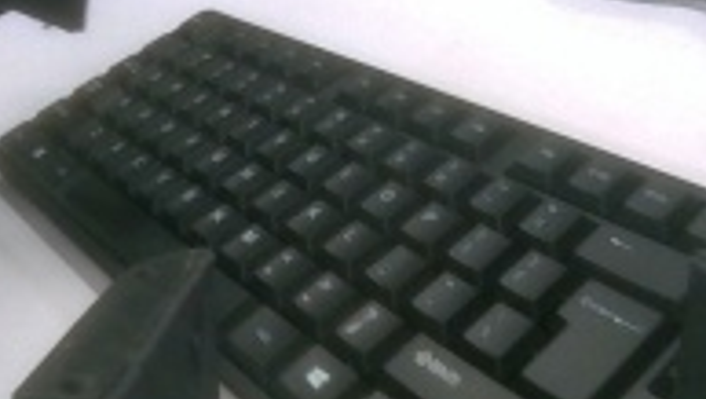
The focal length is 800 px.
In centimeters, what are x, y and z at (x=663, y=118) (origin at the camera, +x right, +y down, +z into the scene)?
(10.9, -2.8, 27.7)

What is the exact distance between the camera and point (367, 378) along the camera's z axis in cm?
19.9

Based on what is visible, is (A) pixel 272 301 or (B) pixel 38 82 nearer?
(A) pixel 272 301

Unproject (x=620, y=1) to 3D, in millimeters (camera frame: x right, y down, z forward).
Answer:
(116, -85, 346)

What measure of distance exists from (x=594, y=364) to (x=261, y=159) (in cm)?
14.6

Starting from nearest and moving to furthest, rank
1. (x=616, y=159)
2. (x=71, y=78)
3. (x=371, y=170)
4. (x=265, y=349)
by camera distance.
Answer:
(x=265, y=349), (x=616, y=159), (x=371, y=170), (x=71, y=78)

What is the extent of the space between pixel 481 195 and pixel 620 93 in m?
0.094

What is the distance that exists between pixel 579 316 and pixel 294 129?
0.459ft

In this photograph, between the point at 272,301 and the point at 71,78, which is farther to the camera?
the point at 71,78

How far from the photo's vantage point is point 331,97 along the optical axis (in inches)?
12.06

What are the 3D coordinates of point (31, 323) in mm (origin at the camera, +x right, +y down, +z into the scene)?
(-111, 43, 275)

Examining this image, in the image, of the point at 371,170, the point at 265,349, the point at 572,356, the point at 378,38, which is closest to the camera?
the point at 572,356

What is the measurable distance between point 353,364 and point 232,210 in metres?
0.080

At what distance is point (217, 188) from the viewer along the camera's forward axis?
0.276 m

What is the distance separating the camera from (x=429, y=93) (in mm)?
283

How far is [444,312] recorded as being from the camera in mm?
203

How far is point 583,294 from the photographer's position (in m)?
0.195

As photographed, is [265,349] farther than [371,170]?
No

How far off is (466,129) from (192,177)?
10.0 centimetres

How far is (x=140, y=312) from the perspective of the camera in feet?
0.263

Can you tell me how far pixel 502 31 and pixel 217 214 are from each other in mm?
163

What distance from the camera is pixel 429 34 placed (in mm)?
364

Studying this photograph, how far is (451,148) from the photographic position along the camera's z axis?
0.261m
